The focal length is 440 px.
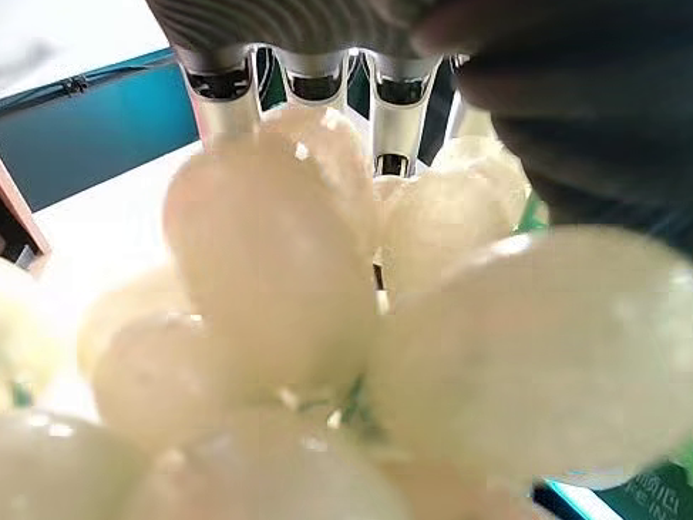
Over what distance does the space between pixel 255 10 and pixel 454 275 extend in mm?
53

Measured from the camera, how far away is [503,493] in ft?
0.191

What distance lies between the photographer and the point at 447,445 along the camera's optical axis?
0.065 m

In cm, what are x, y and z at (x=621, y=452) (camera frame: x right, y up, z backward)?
(4.1, -2.9, -6.4)

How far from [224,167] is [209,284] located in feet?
0.070

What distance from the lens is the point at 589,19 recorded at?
0.179 feet

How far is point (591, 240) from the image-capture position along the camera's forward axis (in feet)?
0.219

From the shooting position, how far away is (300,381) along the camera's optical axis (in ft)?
0.234

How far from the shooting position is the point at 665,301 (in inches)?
2.41

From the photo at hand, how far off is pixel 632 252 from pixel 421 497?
4.6 centimetres

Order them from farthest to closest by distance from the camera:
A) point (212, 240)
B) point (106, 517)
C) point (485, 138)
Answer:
point (485, 138) > point (212, 240) > point (106, 517)

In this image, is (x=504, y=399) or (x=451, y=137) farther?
(x=451, y=137)

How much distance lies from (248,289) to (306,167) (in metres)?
0.023

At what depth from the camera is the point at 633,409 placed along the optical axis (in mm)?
63

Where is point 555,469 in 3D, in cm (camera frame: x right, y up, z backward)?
(3.2, -3.2, -6.5)

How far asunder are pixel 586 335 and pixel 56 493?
7.0cm

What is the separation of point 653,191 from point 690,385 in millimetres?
28

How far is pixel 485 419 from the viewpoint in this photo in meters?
0.065

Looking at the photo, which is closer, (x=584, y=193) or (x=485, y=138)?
(x=584, y=193)

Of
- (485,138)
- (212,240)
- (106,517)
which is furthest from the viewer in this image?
(485,138)

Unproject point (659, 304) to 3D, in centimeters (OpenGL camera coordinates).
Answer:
(4.4, -0.6, -6.1)

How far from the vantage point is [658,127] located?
0.061m
